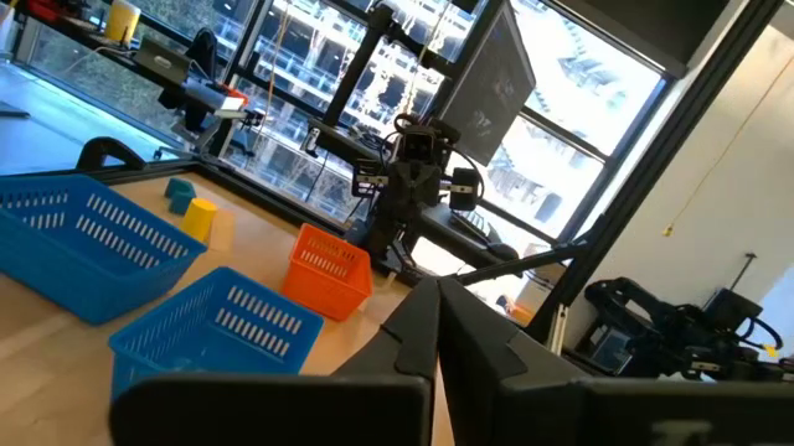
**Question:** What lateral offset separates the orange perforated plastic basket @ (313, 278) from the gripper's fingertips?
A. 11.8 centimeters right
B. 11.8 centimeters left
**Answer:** B. 11.8 centimeters left

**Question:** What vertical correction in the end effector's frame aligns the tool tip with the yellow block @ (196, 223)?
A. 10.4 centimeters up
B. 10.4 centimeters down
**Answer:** B. 10.4 centimeters down

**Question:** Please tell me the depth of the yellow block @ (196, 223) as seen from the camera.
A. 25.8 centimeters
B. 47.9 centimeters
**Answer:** B. 47.9 centimeters

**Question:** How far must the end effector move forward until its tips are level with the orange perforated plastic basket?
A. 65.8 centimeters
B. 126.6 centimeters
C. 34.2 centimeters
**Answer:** C. 34.2 centimeters

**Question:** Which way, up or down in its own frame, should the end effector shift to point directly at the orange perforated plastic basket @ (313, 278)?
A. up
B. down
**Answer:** B. down

